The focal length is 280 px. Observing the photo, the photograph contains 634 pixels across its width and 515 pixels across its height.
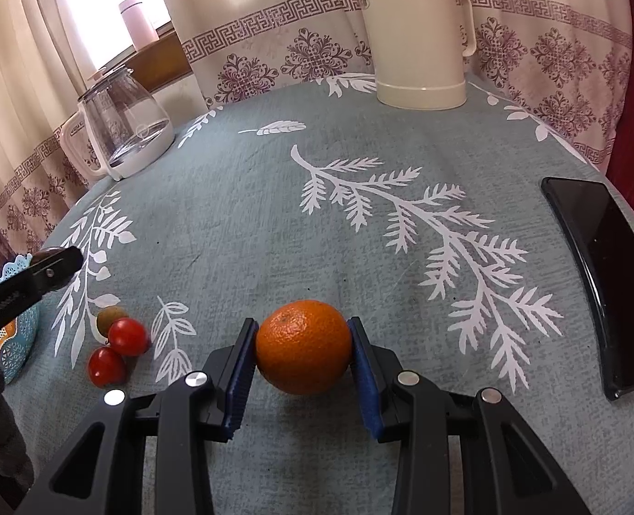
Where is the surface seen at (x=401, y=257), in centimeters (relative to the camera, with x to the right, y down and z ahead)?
(4.9, 0.0, 15.8)

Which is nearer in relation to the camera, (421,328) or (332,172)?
(421,328)

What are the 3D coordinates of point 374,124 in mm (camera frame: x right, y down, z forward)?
(63, -144, 280)

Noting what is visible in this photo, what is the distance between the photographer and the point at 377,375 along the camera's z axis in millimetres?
78

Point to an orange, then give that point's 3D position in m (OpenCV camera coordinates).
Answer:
(304, 346), at (-0.004, 0.031, 0.095)

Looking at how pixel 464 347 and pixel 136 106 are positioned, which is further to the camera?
pixel 136 106

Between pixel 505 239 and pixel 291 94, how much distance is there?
0.411 m

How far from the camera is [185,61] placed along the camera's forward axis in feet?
1.559

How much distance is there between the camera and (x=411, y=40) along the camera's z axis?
0.236m

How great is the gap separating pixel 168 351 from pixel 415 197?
195mm

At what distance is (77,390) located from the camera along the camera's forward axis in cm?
13.9

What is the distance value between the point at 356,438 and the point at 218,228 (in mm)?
185

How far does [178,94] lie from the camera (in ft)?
1.776

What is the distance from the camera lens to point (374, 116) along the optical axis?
0.297 m

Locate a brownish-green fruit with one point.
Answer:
(110, 316)

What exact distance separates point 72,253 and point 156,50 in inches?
23.22

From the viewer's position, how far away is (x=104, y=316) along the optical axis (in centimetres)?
15.7

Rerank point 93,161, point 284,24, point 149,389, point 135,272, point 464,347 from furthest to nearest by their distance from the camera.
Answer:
point 93,161, point 284,24, point 135,272, point 149,389, point 464,347

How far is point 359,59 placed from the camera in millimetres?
447
